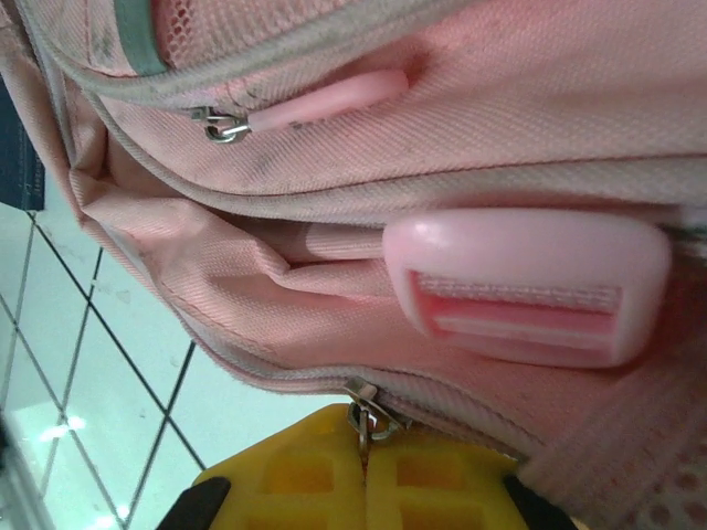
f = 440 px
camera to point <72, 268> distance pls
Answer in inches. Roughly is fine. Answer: The estimated depth of point <72, 268> from the camera is 11 inches.
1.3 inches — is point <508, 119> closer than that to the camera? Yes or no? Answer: No.
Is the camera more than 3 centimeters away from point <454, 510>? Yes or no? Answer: Yes.
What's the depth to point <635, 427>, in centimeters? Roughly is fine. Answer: The depth of point <635, 427> is 6 centimeters.
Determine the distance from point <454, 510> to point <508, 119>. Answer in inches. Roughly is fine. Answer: The Euclidean distance from point <454, 510> to point <508, 119> measures 2 inches.
